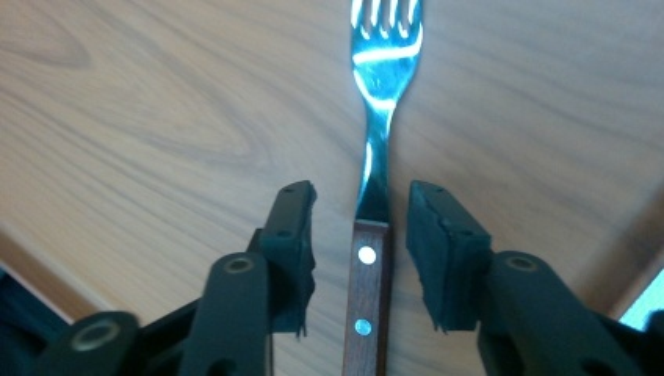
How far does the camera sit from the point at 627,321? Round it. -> about 0.11 metres
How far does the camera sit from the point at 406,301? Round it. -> about 0.13 metres
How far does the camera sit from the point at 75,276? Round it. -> about 0.18 metres
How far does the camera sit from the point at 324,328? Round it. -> about 0.14 metres
